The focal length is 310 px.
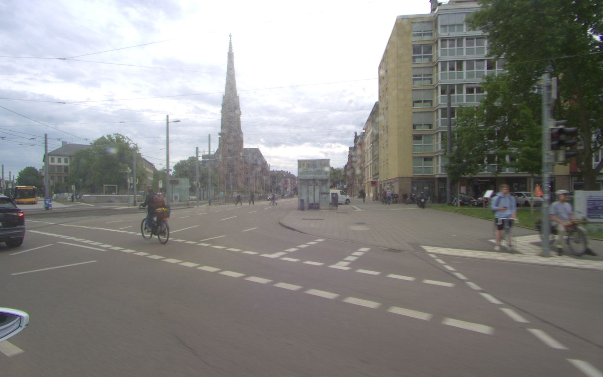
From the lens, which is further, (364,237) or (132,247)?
(364,237)

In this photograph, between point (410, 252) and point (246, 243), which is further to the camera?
point (246, 243)

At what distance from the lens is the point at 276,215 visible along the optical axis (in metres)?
22.3

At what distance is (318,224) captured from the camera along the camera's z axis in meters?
15.4

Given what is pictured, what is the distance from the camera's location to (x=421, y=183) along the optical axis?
38.9m

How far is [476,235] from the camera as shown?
36.9 feet

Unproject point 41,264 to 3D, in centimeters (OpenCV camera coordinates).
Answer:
(-566, 146, 670)

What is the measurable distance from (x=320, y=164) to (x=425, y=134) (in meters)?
18.6

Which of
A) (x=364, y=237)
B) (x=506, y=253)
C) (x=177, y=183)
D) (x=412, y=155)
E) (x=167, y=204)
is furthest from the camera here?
(x=177, y=183)

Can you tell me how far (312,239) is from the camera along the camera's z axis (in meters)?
10.8

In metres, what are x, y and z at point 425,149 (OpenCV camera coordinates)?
(15.57, -5.39, 38.83)

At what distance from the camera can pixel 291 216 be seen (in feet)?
64.8

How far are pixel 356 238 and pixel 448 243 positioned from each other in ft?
9.95

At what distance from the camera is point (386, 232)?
1252 cm

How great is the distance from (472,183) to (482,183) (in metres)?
1.98

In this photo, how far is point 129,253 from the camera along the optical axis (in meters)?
8.07

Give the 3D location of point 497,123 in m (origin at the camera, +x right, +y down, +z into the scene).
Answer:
(19.59, -6.76, 30.87)

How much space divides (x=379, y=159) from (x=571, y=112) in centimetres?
2896

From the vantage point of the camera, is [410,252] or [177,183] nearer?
[410,252]

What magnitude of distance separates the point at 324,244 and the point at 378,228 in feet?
15.3

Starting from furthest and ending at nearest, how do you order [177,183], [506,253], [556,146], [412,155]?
1. [177,183]
2. [412,155]
3. [506,253]
4. [556,146]

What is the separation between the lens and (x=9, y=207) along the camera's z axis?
8.28 meters

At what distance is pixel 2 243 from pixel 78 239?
1921 millimetres
